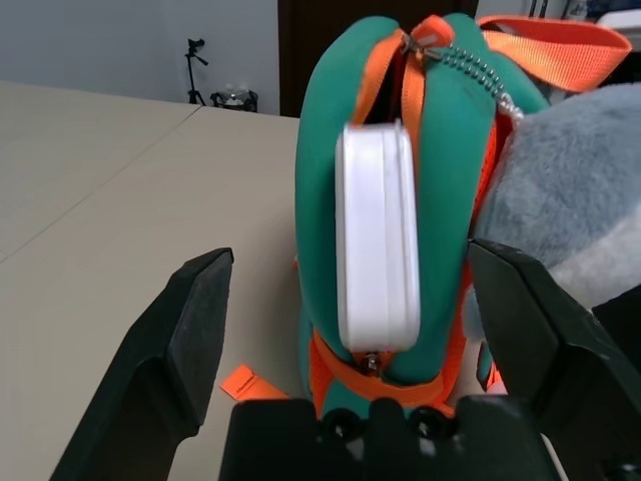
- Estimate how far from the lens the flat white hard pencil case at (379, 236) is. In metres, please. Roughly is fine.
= 0.15
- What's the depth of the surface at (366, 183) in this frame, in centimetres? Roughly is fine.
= 15
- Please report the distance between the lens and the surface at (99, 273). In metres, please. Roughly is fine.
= 0.38
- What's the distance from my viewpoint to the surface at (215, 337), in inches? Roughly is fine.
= 4
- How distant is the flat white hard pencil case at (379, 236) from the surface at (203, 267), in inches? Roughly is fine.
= 3
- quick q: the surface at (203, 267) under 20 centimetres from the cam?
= yes
